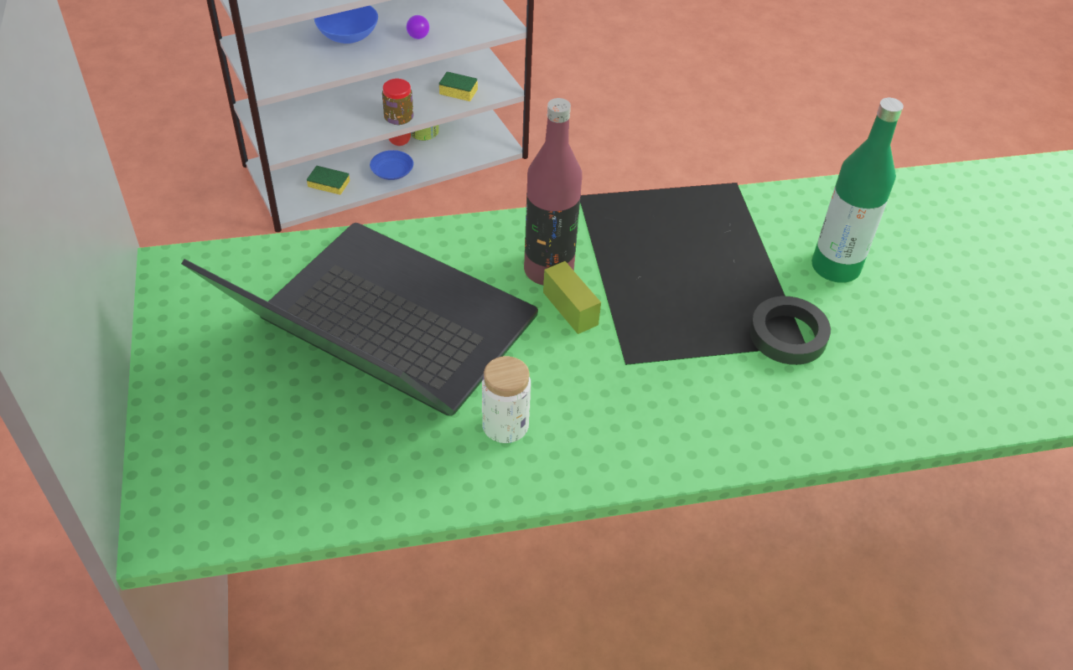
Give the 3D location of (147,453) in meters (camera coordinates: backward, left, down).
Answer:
(-1.390, 0.499, 0.152)

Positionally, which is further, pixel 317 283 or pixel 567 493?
pixel 317 283

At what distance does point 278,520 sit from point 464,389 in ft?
0.979

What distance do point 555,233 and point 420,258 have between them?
0.223 meters

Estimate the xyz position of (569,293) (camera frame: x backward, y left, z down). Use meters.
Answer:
(-1.536, -0.047, -0.059)

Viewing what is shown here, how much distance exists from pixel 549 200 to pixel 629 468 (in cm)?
38.1

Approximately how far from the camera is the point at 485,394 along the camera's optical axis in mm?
1357

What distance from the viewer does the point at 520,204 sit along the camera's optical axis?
2.845m

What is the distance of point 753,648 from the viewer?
204.6 centimetres

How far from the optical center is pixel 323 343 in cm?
138.1

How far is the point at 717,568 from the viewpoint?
2.156 meters

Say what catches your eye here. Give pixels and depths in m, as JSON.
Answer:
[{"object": "laptop", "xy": [394, 316], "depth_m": 1.544}, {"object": "jar", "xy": [505, 399], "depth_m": 1.347}]

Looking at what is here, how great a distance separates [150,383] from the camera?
146.4 centimetres

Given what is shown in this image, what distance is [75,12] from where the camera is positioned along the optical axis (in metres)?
3.355

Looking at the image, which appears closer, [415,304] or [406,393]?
[406,393]

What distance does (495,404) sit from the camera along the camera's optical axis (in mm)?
1356

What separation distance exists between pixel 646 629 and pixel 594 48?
1.920 m

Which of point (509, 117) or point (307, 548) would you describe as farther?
point (509, 117)
